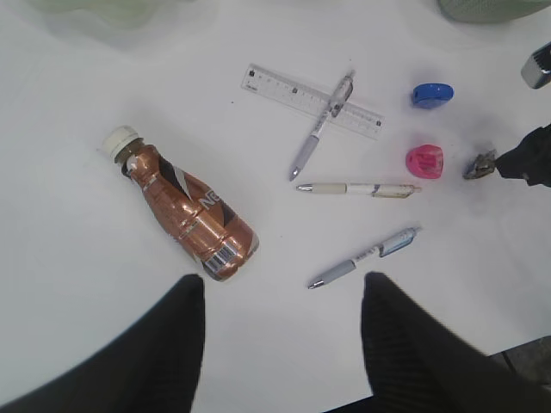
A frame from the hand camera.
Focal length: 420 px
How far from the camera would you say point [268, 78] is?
Estimated at 0.459 meters.
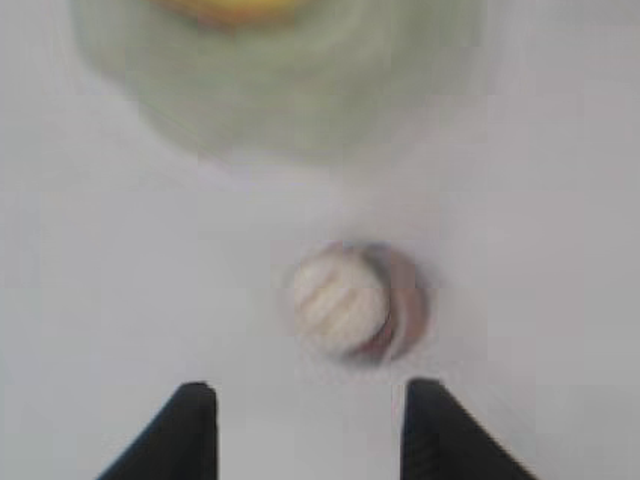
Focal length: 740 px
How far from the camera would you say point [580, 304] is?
Estimated at 0.368 meters.
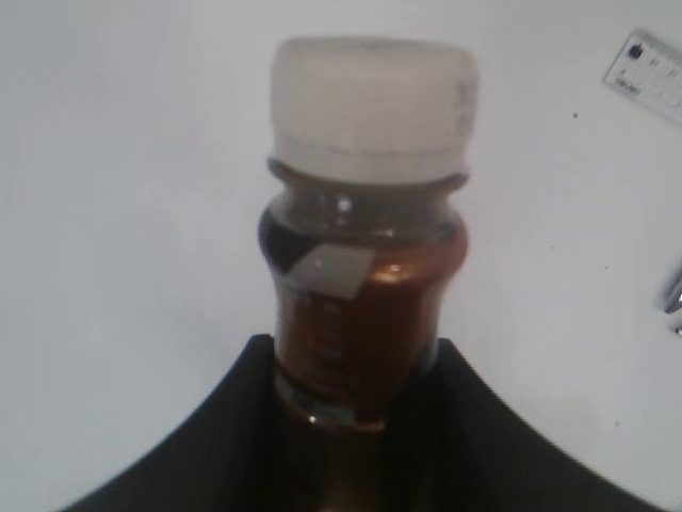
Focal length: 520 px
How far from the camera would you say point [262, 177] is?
Estimated at 0.248 meters.
